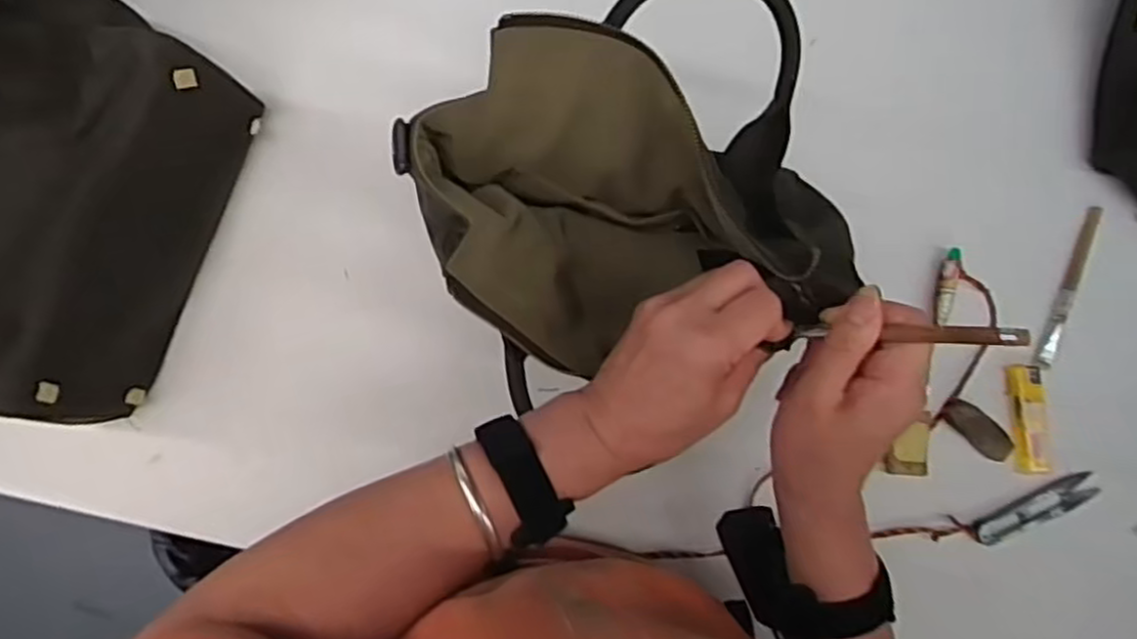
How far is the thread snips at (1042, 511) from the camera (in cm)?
56.6
